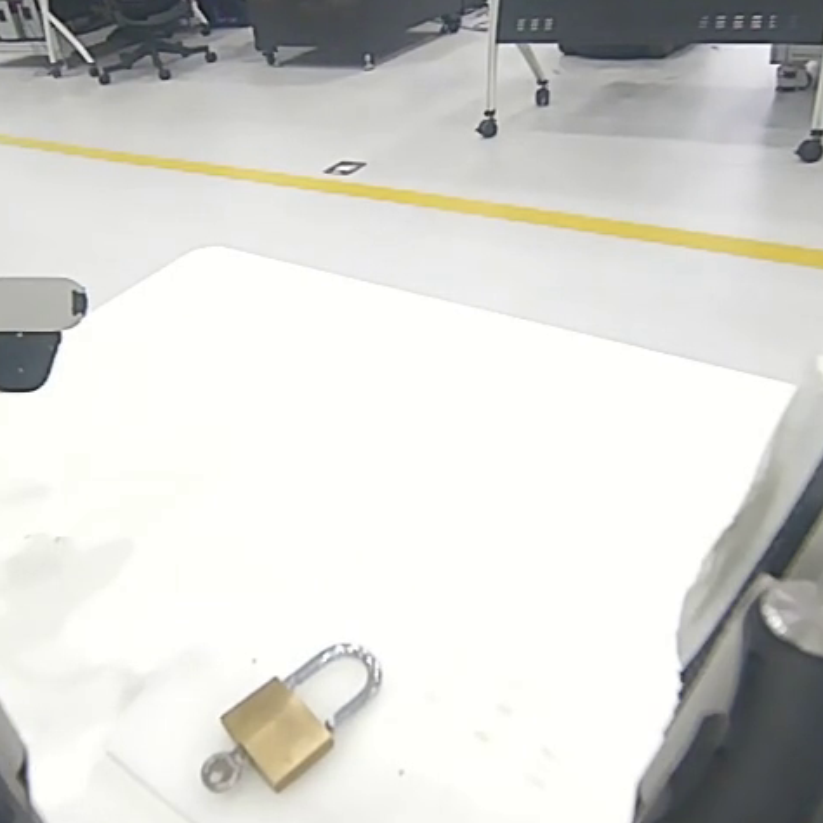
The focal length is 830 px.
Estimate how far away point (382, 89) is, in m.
3.97
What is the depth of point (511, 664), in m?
0.40
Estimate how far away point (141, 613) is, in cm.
47.0
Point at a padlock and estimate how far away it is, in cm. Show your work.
Location: (282, 738)
Opposite edges: (207, 785), (375, 659)
Apparent size = √((375 - 207)² + (785 - 659)²) = 210 px
Actual size ≈ 9.9 cm
Distance from the camera = focal length × actual size / apparent size = 830 × 9.9 / 210 = 39.1 cm
